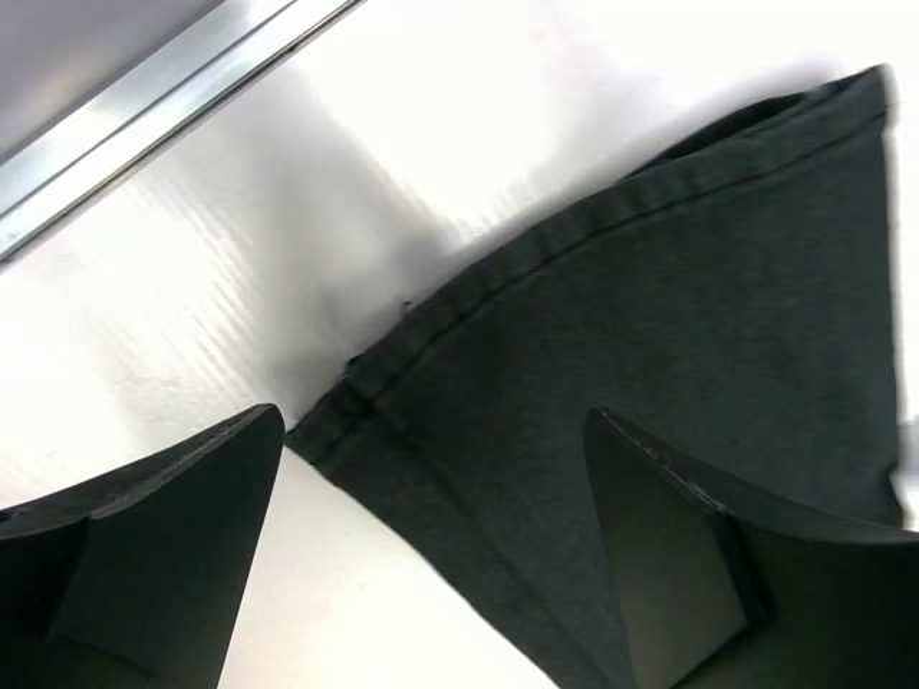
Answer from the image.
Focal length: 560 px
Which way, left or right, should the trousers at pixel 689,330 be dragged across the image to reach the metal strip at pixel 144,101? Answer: Left
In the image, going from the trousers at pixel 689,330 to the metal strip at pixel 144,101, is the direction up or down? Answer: Up
